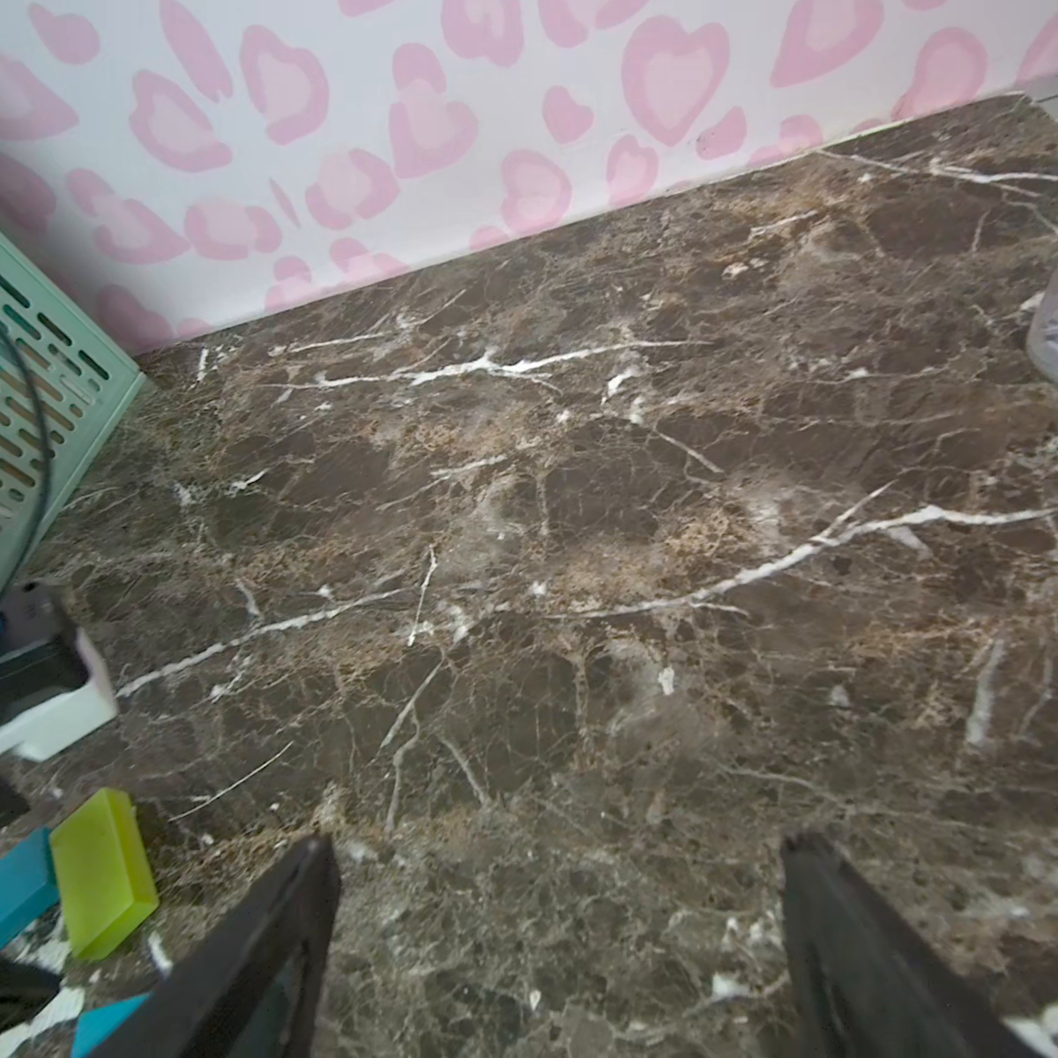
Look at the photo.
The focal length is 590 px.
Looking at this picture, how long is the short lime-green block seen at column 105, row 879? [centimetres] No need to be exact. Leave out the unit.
6
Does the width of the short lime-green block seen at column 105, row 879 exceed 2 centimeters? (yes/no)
yes
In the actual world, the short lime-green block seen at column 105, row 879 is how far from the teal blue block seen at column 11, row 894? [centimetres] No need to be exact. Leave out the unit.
5
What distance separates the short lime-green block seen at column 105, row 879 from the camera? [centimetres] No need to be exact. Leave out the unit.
26
